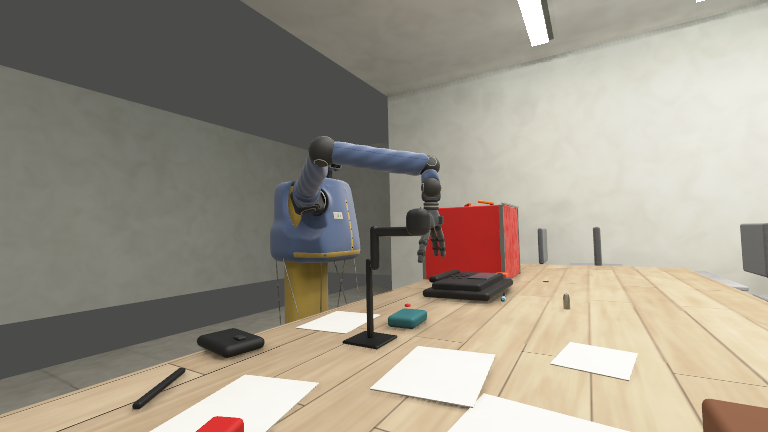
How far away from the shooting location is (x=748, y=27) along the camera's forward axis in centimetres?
359.5

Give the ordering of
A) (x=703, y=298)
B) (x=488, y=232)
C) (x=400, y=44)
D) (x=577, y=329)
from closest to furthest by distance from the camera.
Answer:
(x=577, y=329) < (x=703, y=298) < (x=488, y=232) < (x=400, y=44)

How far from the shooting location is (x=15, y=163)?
4.531 metres

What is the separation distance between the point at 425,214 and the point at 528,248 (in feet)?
13.739

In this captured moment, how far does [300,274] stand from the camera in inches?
80.62

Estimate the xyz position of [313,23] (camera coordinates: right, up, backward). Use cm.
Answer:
(-75.4, 206.0, -372.0)

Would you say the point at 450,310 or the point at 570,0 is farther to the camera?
the point at 570,0

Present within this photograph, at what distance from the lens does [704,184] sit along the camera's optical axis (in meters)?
3.733

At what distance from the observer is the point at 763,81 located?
3527 mm

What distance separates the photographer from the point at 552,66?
452.2cm

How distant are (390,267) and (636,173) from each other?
18.192 feet

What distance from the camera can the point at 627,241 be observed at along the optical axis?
406.2 centimetres

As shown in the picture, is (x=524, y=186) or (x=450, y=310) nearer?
(x=450, y=310)

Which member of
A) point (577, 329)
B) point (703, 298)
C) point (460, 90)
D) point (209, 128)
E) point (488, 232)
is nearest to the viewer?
point (577, 329)

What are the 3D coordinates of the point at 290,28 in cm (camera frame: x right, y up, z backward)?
(-102.2, 205.0, -380.1)

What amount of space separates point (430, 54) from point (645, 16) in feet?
7.614

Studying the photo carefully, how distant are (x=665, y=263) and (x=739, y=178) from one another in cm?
110.0

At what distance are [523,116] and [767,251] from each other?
114.00 inches

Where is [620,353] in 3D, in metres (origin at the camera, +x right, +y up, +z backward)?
(0.540, -0.314, -0.794)

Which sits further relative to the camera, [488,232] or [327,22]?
[327,22]

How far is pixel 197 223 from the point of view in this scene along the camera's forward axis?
260.18 inches

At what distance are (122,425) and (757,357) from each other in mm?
1244

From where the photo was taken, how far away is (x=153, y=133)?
600.1cm
